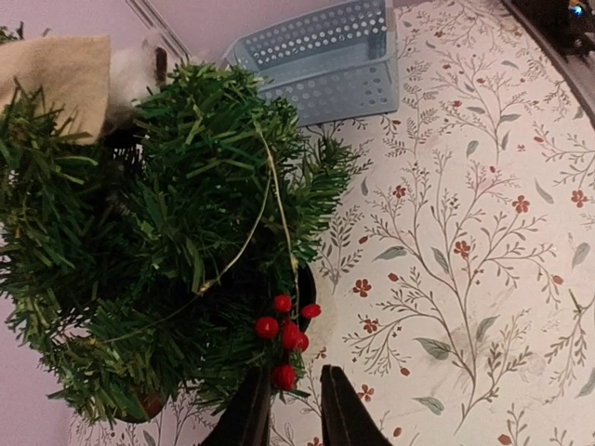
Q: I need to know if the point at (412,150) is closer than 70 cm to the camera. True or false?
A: True.
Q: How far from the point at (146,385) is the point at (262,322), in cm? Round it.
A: About 5 cm.
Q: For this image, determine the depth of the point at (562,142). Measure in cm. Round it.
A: About 24 cm.
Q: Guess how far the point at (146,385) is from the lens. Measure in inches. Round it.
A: About 4 in.
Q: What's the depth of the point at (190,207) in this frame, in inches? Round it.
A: About 4 in.
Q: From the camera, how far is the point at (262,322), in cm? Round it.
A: About 11 cm.
